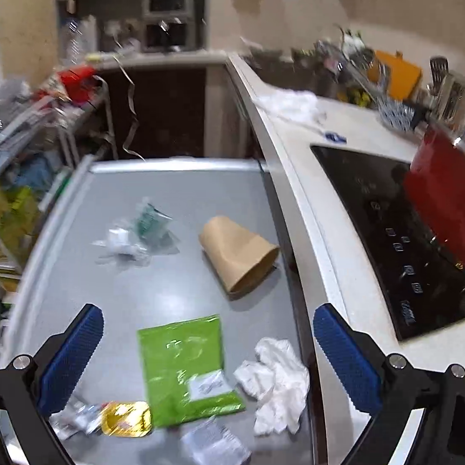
> 19 centimetres of clearance, enough for the brown paper cup? True or false?
True.
> Which is nearest the camera out of the brown paper cup and the white tissue wad at column 279, row 380?
The white tissue wad.
> The brown paper cup at column 242, row 256 is how far from the white tissue wad at column 279, row 380?
Approximately 14.6 centimetres.
> The green packet at column 181, row 354 and the black cooktop at column 427, row 294: distance?
Approximately 25.4 centimetres.
